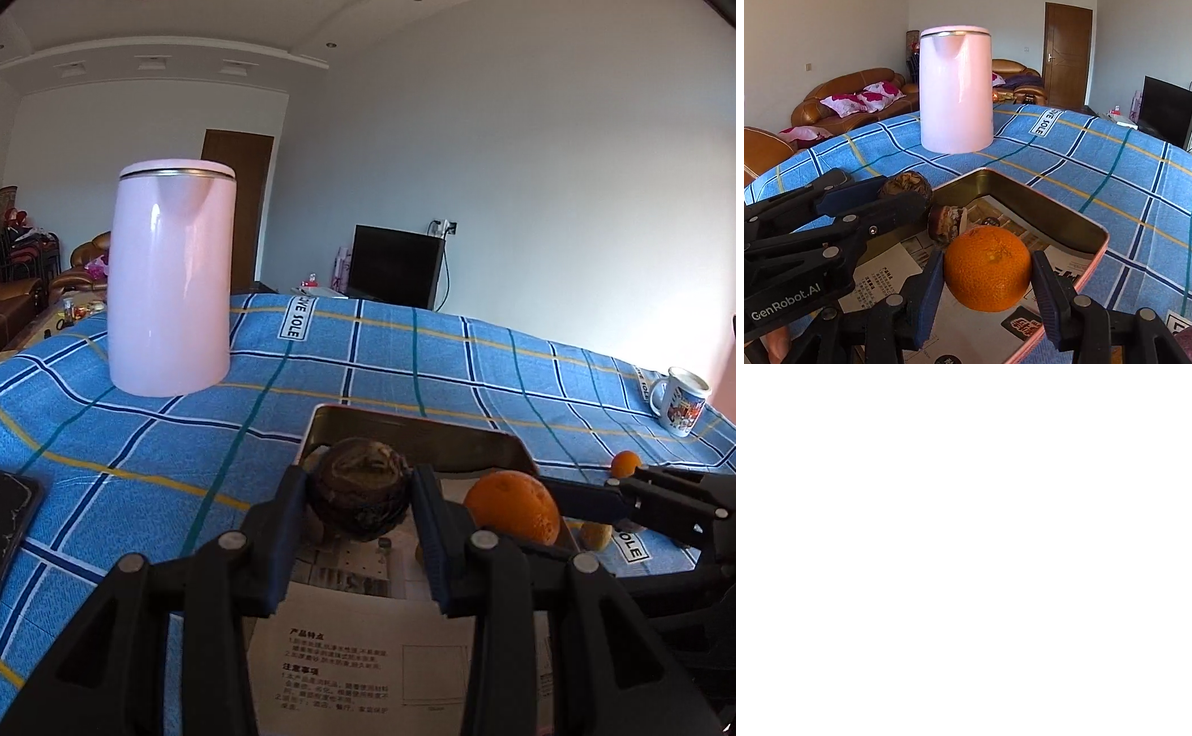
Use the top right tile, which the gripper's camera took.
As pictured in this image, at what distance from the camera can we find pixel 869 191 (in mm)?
154

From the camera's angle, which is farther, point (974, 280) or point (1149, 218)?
point (1149, 218)

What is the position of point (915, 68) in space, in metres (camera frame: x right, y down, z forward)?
(-0.985, -2.051, 3.701)

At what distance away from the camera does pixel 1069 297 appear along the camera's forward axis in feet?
0.24

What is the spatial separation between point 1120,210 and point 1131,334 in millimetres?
236

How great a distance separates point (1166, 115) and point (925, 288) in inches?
75.49

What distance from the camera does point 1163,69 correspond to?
4.263ft

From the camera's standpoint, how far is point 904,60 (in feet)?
12.51

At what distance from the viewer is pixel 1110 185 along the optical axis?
0.953 feet

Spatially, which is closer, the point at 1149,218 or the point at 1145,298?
the point at 1145,298

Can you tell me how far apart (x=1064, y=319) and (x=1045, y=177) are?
264 mm

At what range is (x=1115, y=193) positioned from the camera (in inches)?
10.76

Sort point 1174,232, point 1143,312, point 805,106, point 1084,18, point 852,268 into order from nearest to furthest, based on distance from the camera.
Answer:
point 1143,312
point 852,268
point 1174,232
point 805,106
point 1084,18

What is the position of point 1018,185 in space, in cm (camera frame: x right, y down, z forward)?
(5.0, 0.3, 22.1)

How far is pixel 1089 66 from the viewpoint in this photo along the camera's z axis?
11.348 ft

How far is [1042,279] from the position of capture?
88mm

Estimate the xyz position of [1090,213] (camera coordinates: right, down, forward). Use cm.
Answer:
(14.3, 3.6, 24.0)

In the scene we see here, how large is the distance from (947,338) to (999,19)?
14.547 feet

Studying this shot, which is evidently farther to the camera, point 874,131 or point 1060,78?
point 1060,78

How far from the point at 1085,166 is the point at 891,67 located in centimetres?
407.9

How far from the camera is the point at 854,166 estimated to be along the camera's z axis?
0.36 meters

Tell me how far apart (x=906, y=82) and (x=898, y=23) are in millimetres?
1243

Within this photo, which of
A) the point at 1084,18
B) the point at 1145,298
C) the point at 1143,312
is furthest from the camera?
the point at 1084,18
